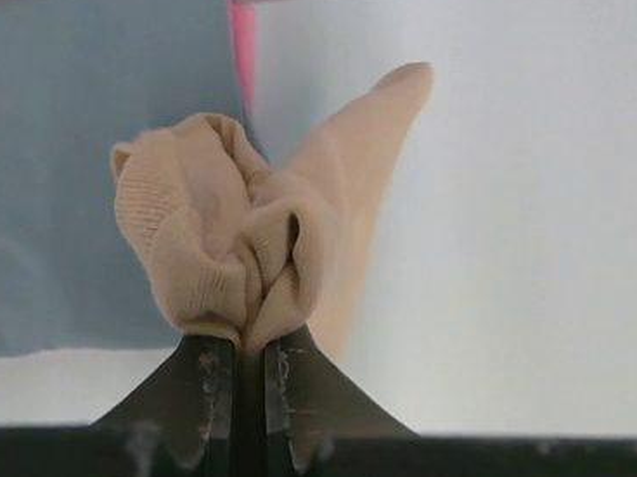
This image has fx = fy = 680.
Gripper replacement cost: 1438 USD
Is the spot at 241,52 less than 70 cm away from where the picture was taken? (yes/no)
=> Yes.
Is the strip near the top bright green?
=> No, the strip near the top is pink.
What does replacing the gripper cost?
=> Replacing the gripper costs 1438 USD.
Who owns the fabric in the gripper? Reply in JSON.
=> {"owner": null, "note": "can't tell from the photo"}
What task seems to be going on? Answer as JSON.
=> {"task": "picking up or moving a piece of fabric with a gripper"}
Need depth of the spot at pixel 35,344 from the camera. (Unit: cm) Leave out the unit.
=> 39.8
Measure how much further back the spot at pixel 381,279 is relative to the spot at 220,225. (Unit: cm) Leave out the unit.
=> 28.5
Find the distance between the slate-blue t-shirt at 30,173 and the camera. (Unit: cm) Leave out the unit.
=> 40.4
